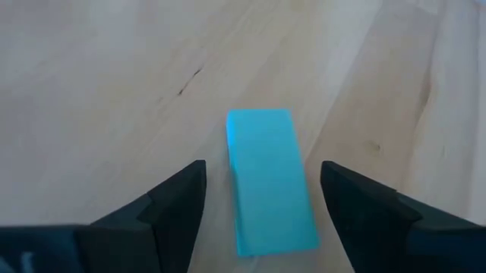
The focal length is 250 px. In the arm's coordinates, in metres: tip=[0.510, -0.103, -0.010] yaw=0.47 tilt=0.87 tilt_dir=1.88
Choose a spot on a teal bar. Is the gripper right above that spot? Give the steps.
Teal bar: at (270, 178)
Spot straight below the gripper: (267, 178)
Error right in the picture ≈ 0.000 m
Error up in the picture ≈ -0.001 m
Picture right, in the arm's axes = (cos(yaw), sin(yaw)) = (cos(0.47), sin(0.47)) = (0.892, 0.453)
Picture up, in the arm's axes = (-sin(yaw), cos(yaw)) = (-0.453, 0.892)
Move = error right * picture right + error up * picture up = 0.000 * (0.892, 0.453) + (-0.001) * (-0.453, 0.892) = (0.000, -0.001) m
Goal = tip + move = (0.510, -0.103) + (0.000, -0.001) = (0.510, -0.104) m
Distance to move = sqrt(0.000^2 + (-0.001)^2) = 0.001 m
Lined up (within 0.02 m)? 0.001 < 0.02, so yes
